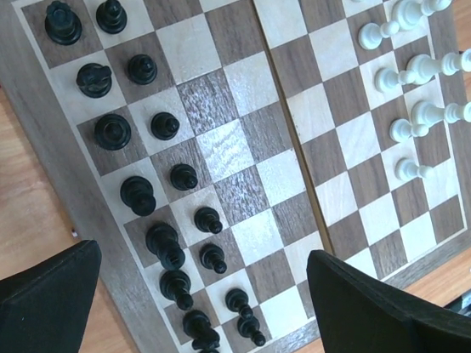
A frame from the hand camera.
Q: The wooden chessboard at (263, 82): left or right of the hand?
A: My answer: right.
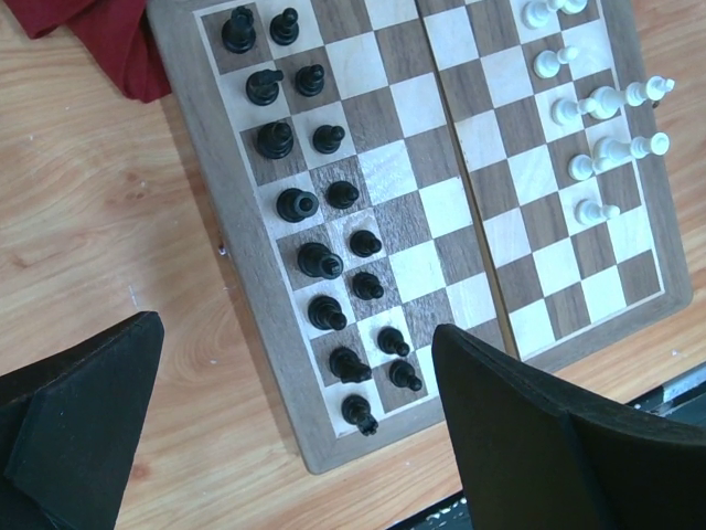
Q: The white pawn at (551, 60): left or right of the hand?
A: My answer: right.
